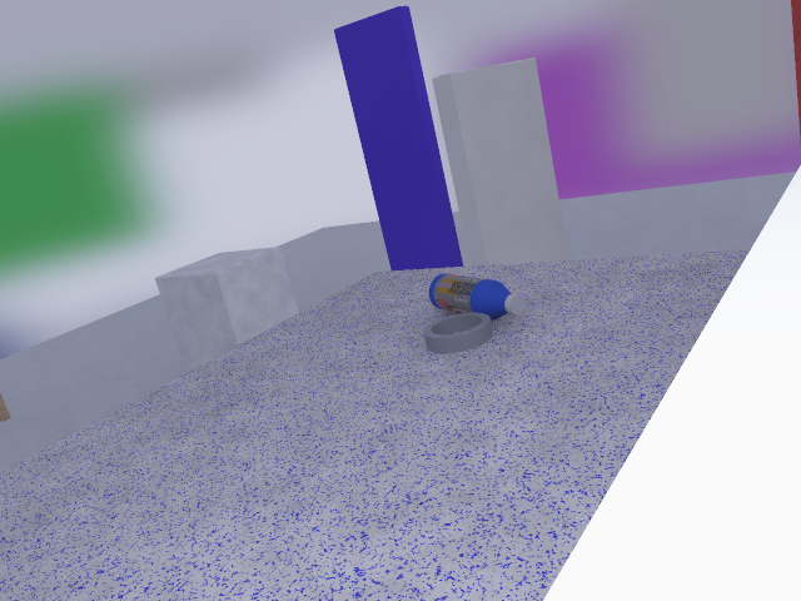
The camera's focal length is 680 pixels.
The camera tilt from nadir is 75°.
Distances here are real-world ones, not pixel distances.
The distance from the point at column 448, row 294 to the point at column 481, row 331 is 15.0 cm.
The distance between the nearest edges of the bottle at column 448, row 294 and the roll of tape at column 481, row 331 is 0.7 cm.
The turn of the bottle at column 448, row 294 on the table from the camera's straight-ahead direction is 29°.
